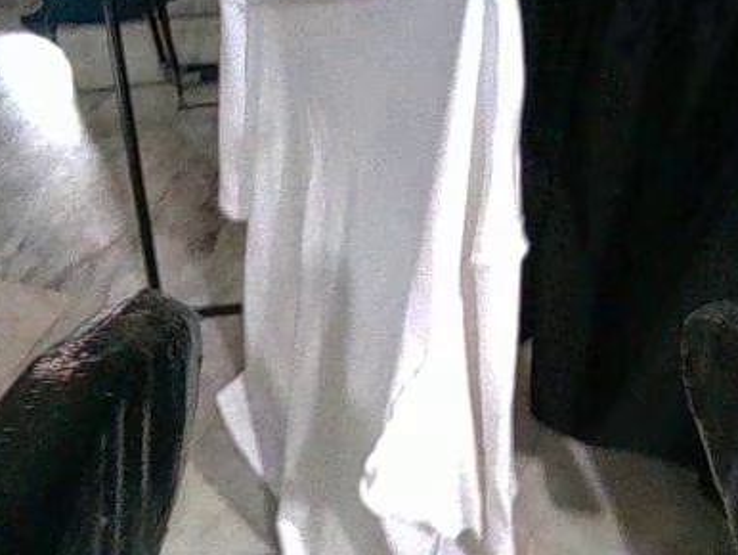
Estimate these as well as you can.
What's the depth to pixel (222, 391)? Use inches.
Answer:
I'd estimate 40 in.
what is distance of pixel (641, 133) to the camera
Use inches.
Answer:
Depth: 21 in.
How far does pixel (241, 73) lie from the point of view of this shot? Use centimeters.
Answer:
Roughly 68 cm from the viewpoint.
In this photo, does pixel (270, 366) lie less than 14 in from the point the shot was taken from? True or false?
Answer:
False
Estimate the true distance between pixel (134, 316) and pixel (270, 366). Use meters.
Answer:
approx 0.77 m
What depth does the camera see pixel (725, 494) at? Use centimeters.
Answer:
9 cm from the camera.
